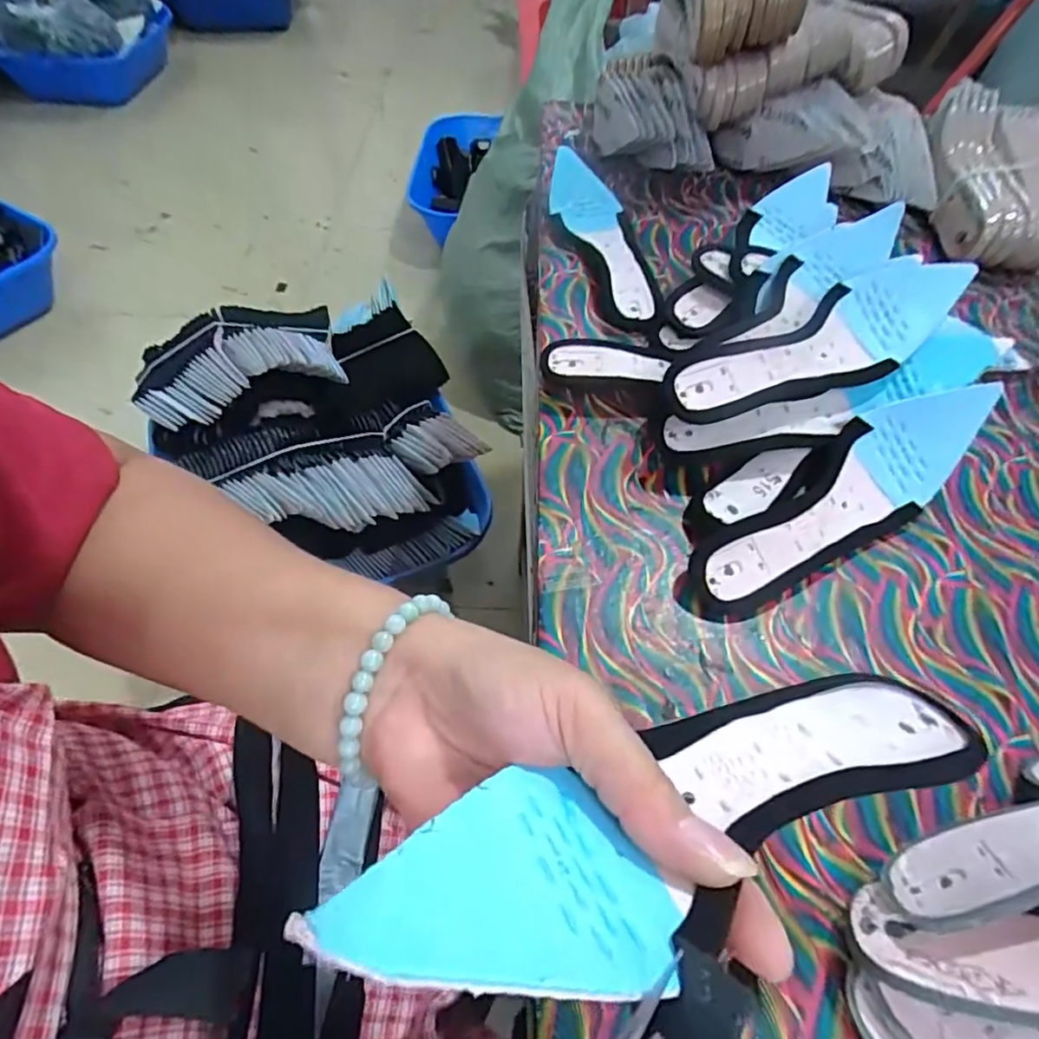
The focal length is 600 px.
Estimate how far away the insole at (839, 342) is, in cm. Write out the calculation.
Endpoints: (676, 413), (976, 266)
Real size ~ 22.9 cm
Size in pixels = sqrt((976 - 676)**2 + (413 - 266)**2) = 334 px
Distance = focal length * real size / size in pixels = 600 * 22.9 / 334 = 41.1 cm
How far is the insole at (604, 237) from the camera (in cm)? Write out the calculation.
Endpoints: (555, 152), (654, 326)
Real size ~ 18.7 cm
Size in pixels = sqrt((654 - 555)**2 + (326 - 152)**2) = 200 px
Distance = focal length * real size / size in pixels = 600 * 18.7 / 200 = 56.1 cm
